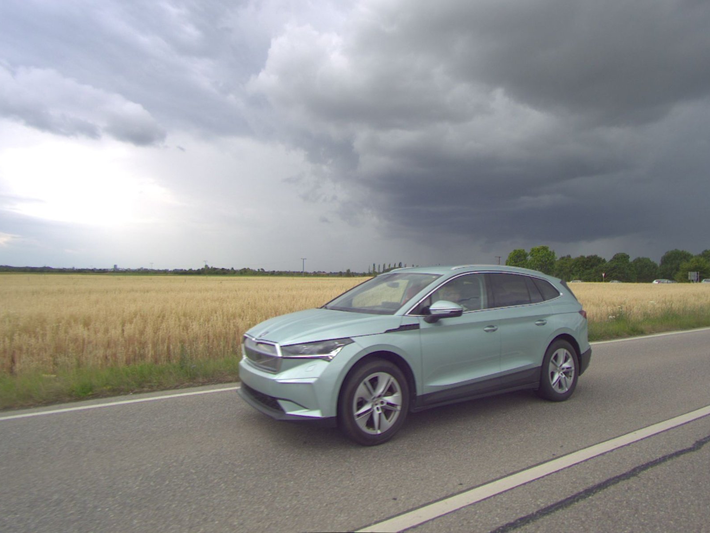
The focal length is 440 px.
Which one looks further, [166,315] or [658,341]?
[658,341]

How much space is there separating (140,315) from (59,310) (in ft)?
4.22

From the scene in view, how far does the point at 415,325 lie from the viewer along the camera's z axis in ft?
13.9

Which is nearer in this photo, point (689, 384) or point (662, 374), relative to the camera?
point (689, 384)

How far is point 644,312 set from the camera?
14180mm

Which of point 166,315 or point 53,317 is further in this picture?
point 166,315

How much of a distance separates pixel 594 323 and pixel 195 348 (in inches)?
245

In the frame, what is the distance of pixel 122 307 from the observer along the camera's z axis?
814cm

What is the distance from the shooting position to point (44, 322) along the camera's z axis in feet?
24.0

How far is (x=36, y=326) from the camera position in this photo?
7229mm

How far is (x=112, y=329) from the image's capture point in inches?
294

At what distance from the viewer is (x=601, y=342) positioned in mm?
5901

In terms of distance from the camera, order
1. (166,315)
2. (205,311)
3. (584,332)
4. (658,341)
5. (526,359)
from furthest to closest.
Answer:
(658,341), (205,311), (166,315), (584,332), (526,359)

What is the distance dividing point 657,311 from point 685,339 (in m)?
4.26

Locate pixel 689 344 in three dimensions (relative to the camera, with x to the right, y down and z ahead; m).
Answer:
(7.41, 1.67, 9.70)

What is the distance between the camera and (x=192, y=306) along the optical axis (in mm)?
8944

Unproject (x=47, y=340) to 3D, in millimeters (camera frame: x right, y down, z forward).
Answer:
(-4811, 1111, 6797)

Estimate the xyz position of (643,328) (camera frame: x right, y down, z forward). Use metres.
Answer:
(8.43, 1.75, 12.81)

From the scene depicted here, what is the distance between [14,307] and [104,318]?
5.02ft

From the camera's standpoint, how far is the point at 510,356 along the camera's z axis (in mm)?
4887

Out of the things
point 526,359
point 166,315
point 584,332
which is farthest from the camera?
point 166,315

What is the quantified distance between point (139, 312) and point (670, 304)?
18334 millimetres

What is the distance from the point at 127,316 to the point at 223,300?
2.59m
